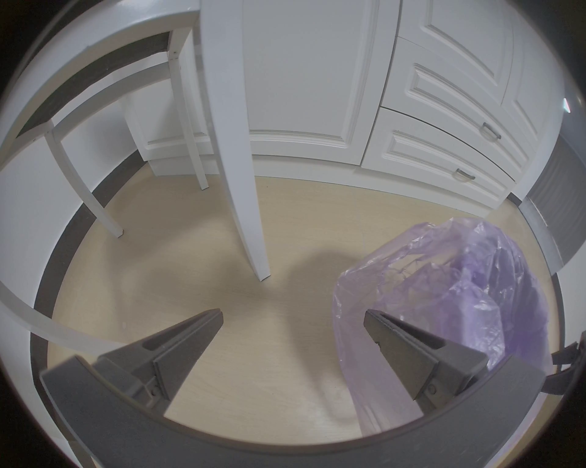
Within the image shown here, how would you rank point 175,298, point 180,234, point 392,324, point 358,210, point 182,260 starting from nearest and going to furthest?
1. point 392,324
2. point 175,298
3. point 182,260
4. point 180,234
5. point 358,210

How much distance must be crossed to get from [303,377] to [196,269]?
11.61 inches

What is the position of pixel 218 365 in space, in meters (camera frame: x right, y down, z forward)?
(-0.126, 0.222, 0.204)

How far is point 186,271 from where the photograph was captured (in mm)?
302

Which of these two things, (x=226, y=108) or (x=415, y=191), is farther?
(x=415, y=191)

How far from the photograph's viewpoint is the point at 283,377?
202mm

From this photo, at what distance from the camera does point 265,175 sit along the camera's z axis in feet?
1.658

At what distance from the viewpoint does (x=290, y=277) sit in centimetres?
31.1

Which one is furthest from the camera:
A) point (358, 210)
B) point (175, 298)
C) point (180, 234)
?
point (358, 210)

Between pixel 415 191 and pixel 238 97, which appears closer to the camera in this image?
pixel 238 97

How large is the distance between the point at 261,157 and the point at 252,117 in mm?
125

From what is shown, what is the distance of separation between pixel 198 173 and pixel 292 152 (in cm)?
29.1

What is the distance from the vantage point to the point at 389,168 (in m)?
0.416

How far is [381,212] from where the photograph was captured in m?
0.439

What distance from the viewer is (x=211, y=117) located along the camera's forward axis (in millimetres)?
81

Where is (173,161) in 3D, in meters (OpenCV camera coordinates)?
(-0.439, -0.268, 0.466)

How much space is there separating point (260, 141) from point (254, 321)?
44.2cm

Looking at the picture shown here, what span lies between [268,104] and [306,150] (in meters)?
0.161

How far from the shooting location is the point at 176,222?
381mm

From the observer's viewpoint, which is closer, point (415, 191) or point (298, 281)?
point (298, 281)

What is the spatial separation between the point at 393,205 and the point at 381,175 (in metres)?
0.107

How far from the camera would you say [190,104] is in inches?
12.04

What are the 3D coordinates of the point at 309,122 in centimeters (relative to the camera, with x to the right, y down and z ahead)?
(4.5, -28.5, 35.0)
